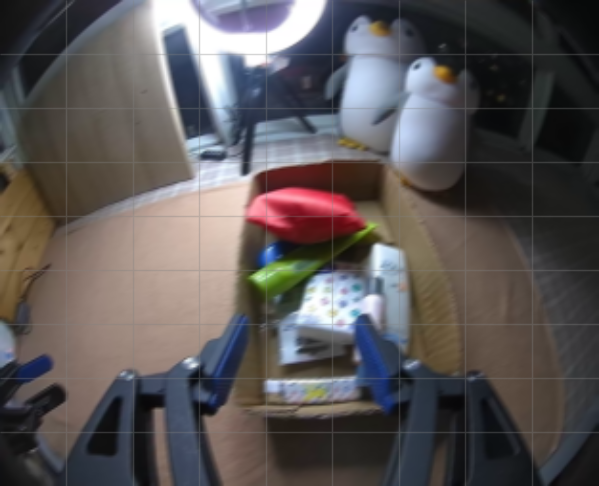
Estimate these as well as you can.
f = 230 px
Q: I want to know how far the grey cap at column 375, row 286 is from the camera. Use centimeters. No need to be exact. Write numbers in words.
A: Nineteen centimetres
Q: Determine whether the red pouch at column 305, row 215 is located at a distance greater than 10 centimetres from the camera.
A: Yes
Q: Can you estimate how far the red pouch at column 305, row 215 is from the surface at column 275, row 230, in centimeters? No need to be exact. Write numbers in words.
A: Three centimetres
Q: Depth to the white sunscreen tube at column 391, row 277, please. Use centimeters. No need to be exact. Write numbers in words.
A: Twenty centimetres
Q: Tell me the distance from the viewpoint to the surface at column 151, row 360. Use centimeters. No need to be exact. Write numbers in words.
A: Twenty-one centimetres
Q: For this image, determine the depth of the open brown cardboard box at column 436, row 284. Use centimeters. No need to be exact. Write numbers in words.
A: Eighteen centimetres
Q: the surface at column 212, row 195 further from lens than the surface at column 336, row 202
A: Yes
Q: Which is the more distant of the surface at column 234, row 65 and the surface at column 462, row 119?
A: The surface at column 234, row 65
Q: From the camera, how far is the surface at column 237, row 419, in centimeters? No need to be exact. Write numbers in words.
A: Seventeen centimetres
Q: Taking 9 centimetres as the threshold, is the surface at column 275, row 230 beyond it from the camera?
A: Yes
